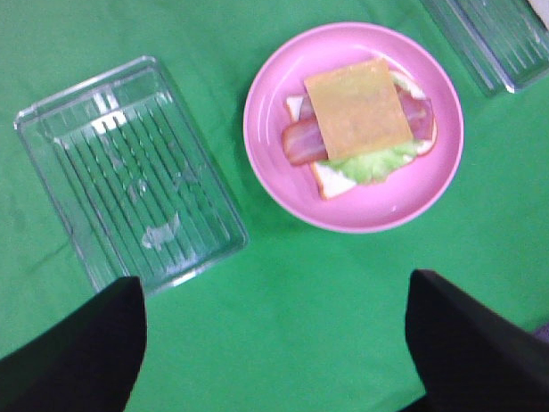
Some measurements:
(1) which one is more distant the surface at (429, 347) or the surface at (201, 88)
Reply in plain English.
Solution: The farther one is the surface at (201, 88).
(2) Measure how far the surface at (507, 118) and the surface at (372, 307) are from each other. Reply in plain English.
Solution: Approximately 24.1 centimeters.
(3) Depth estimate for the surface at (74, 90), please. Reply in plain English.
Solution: Roughly 42.5 centimeters from the viewpoint.
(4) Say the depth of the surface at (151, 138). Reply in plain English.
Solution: The surface at (151, 138) sits about 42.8 centimeters away.
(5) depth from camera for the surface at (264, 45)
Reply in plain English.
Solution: Somewhere near 44.4 centimeters.
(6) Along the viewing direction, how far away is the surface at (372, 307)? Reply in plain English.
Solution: Looks like 43.1 centimeters.
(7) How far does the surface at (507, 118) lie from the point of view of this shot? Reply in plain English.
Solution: Depth: 45.7 centimeters.
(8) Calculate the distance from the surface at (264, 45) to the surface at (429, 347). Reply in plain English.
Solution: Straight line: 39.3 centimeters.
